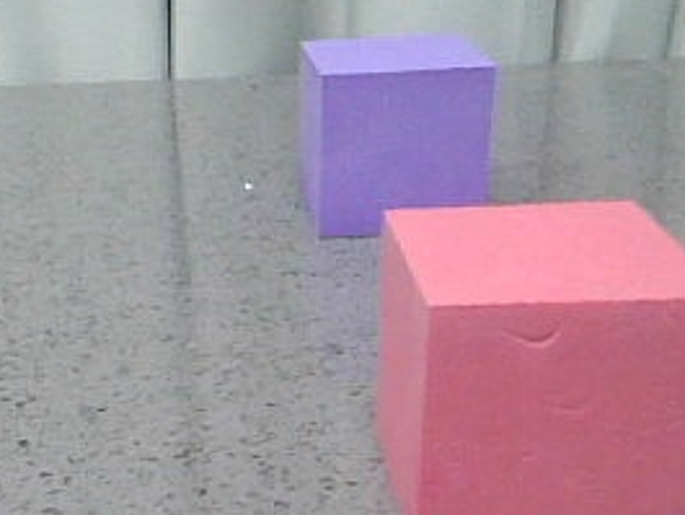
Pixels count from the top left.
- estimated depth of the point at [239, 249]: 45 centimetres
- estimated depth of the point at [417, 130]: 45 centimetres
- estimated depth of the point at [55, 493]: 29 centimetres
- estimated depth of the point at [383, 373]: 31 centimetres
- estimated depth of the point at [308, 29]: 72 centimetres
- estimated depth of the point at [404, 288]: 28 centimetres
